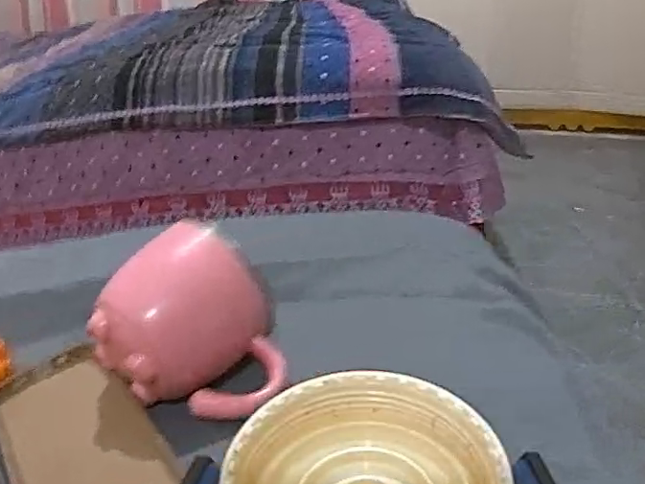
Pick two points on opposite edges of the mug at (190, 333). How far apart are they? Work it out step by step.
True span ≈ 8.0 cm
Endpoints: (128, 382), (259, 282)
Apparent span = sqrt((259 - 128)^2 + (382 - 282)^2) = 165 px
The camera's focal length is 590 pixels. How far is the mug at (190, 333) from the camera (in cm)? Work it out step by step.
Depth = focal length * true span / apparent span = 590 * 8.0 / 165 = 28.6 cm
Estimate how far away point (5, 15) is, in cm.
248.1
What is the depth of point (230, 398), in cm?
27.3
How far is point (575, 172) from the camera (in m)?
1.97
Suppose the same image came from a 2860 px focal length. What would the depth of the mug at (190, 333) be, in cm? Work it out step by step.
Depth = focal length * true span / apparent span = 2860 * 8.0 / 165 = 138.7 cm
